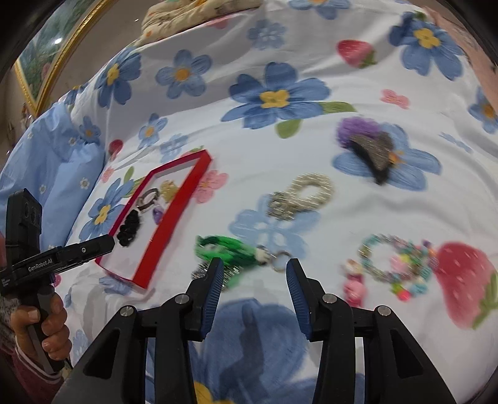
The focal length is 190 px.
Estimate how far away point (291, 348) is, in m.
0.129
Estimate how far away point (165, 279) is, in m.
0.230
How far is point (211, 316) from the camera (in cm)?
7.6
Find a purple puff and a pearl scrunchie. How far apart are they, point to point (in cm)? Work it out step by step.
Purple puff: at (357, 130), depth: about 24.8 cm
Pearl scrunchie: at (302, 196), depth: about 23.7 cm
Offset in the image plane: about 14.7 cm
Depth offset = 24.8 - 23.7 = 1.1 cm
Distance = sqrt(offset in the image plane^2 + depth offset^2) = sqrt(14.7^2 + 1.1^2) = 14.7 cm
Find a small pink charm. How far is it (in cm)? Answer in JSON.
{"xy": [355, 286], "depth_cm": 14.1}
